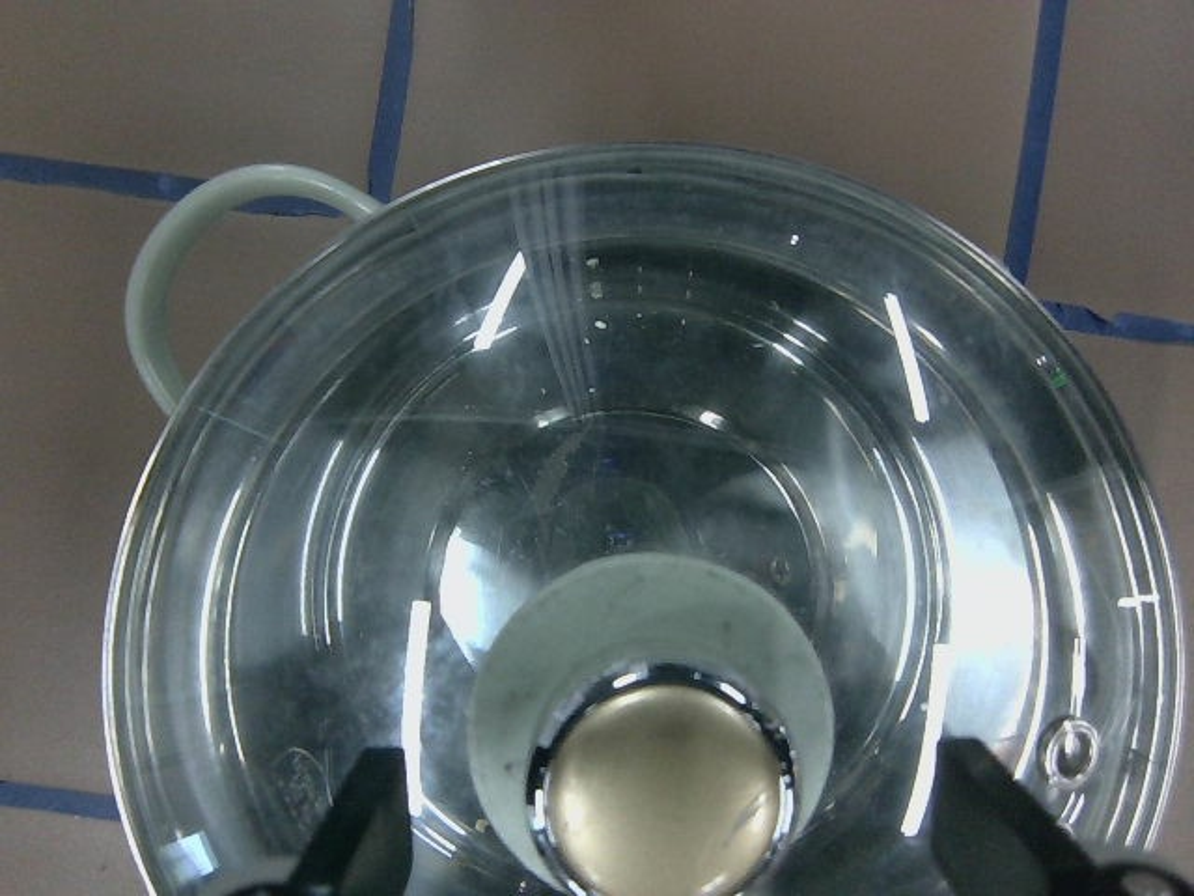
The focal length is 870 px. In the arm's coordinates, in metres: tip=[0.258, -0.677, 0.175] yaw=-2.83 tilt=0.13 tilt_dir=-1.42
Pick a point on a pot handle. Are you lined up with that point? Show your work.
Pot handle: pixel (146, 322)
Where the gripper would land: (664, 760)
Error right in the image ≈ -0.116 m
Error up in the image ≈ 0.092 m
Image right, in the arm's axes = (cos(yaw), sin(yaw)) = (cos(-2.83), sin(-2.83)) = (-0.952, -0.307)
Image up, in the arm's axes = (-sin(yaw), cos(yaw)) = (0.307, -0.952)
Move = error right × image right + error up × image up = -0.116 × (-0.952, -0.307) + 0.092 × (0.307, -0.952) = (0.139, -0.052) m
Target = tip + move = (0.258, -0.677) + (0.139, -0.052) = (0.397, -0.729) m
Length of the move = √(0.139² + (-0.052)²) = 0.148 m
Lined up (within 0.02 m)? 0.148 ≥ 0.02, so no
